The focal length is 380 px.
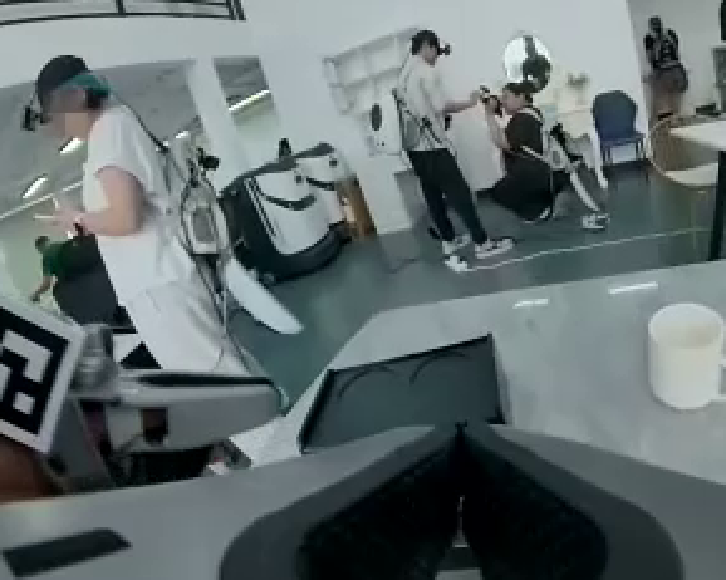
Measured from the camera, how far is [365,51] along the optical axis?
3284 millimetres

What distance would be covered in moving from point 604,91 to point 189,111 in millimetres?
5007

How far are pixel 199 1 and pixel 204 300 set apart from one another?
414.3 cm

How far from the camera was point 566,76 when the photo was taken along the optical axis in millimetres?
2736

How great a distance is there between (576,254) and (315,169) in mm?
2601

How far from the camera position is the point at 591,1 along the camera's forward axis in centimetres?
234.4

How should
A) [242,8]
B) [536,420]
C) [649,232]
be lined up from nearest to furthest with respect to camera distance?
1. [536,420]
2. [649,232]
3. [242,8]

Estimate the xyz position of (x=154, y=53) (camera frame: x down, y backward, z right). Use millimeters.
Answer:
(-2032, -3027, -2018)

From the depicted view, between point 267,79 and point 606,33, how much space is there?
3.512 m

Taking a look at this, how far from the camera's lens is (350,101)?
3.574 metres

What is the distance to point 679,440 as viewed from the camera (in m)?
0.299

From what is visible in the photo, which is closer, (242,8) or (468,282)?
(468,282)

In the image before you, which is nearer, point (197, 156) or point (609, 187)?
point (197, 156)

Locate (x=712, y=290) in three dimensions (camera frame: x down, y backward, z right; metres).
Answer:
(0.018, -0.430, 0.529)

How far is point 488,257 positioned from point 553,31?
2.223 meters

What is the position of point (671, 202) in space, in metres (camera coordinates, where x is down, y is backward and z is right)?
(-0.590, -2.082, 2.191)

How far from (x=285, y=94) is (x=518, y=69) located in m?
2.455

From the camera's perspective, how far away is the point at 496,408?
1.252 ft

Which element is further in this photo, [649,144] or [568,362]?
[649,144]

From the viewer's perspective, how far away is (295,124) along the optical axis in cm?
393.7

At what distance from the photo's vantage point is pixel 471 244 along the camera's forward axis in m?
2.817

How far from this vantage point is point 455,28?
2897mm

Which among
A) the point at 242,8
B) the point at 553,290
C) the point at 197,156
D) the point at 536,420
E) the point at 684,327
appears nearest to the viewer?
the point at 684,327
